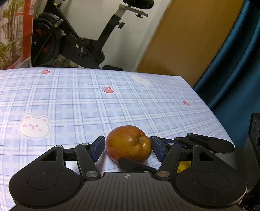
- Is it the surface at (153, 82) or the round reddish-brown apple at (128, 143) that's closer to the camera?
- the round reddish-brown apple at (128, 143)
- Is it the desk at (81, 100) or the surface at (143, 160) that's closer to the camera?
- the surface at (143, 160)
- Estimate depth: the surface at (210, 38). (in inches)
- 15 inches
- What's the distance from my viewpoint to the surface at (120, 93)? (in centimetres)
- 27 centimetres
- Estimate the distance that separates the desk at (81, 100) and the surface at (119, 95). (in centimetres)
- 9 centimetres
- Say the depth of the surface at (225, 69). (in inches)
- 17 inches
